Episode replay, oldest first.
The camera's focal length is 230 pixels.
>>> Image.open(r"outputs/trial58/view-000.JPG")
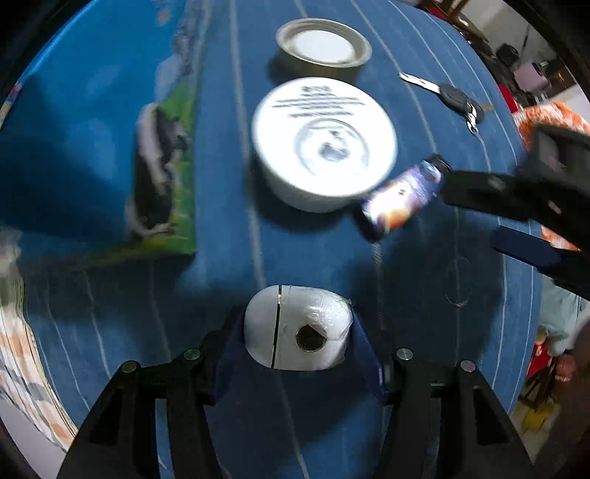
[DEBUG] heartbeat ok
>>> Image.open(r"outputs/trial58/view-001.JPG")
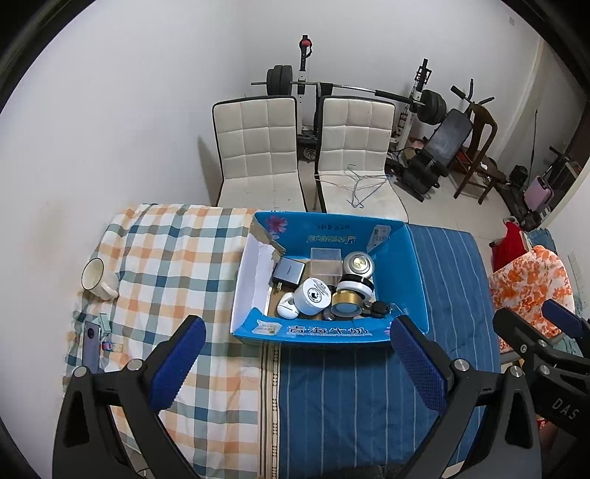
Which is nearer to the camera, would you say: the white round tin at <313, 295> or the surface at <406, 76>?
white round tin at <313, 295>

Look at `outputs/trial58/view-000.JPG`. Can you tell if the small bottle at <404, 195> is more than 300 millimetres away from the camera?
no

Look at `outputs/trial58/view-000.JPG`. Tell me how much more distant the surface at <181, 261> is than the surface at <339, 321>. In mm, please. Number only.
28

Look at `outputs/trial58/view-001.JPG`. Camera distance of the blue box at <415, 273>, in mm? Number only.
407

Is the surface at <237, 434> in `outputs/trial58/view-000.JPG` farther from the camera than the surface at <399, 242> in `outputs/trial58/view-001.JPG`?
no

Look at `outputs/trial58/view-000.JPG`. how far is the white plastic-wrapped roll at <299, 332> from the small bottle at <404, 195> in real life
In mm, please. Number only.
99

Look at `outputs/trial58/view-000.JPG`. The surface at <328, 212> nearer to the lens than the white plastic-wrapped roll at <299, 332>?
no

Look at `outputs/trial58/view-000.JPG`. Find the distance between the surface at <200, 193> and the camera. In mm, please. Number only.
128

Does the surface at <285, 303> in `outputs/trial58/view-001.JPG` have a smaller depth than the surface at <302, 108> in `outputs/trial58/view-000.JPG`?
no

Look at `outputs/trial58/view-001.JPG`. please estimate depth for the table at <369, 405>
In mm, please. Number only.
364

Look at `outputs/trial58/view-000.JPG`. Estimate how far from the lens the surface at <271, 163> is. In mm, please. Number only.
96

